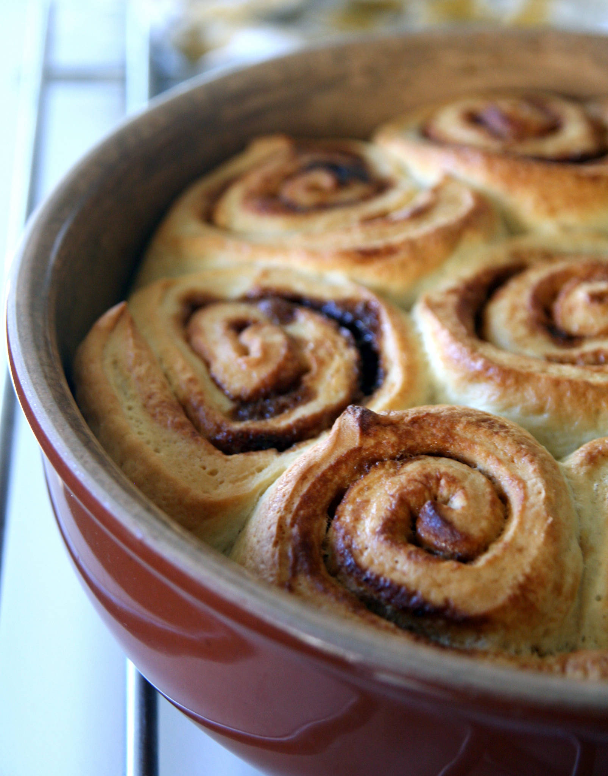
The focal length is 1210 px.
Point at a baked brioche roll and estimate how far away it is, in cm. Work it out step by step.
Position in the image: (319, 216)
Endpoints: (167, 216), (496, 219)
Apparent span = √((496 − 167)² + (219 − 216)²) = 329 px
Real span ≈ 8.3 cm
Distance from the camera = focal length × real span / apparent span = 1210 × 8.3 / 329 = 30.5 cm
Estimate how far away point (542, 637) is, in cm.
21.7
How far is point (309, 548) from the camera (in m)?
0.22
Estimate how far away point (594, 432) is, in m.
0.25
